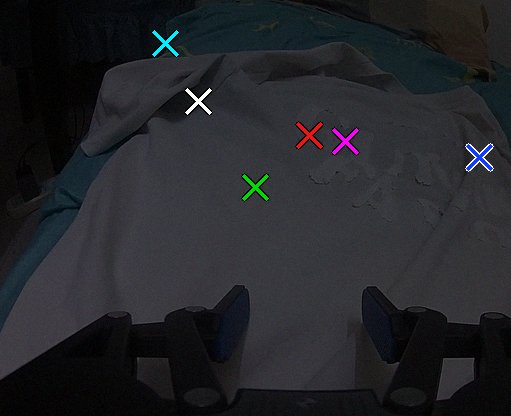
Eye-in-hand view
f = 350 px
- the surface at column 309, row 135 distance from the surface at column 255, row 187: 0.091 m
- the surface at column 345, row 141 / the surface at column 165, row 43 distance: 0.753 m
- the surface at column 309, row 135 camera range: 0.315 m
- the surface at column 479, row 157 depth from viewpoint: 0.336 m
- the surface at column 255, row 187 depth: 0.257 m
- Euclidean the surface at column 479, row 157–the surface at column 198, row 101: 0.309 m
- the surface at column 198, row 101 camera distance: 0.325 m
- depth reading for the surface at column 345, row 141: 0.315 m
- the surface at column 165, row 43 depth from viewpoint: 0.869 m
